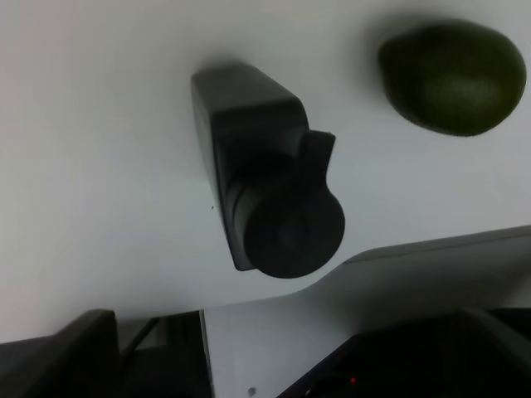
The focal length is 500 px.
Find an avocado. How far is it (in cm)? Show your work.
Pixel: (452, 79)
Edges: (443, 20), (466, 136)
Size in pixels = √((466 − 443)² + (136 − 20)²) = 118 px
True size ≈ 6.0 cm
Depth = focal length × true size ÷ size in pixels = 500 × 6.0 ÷ 118 = 25.4 cm
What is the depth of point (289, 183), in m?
0.173
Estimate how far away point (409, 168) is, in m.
0.321
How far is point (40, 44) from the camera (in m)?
0.249
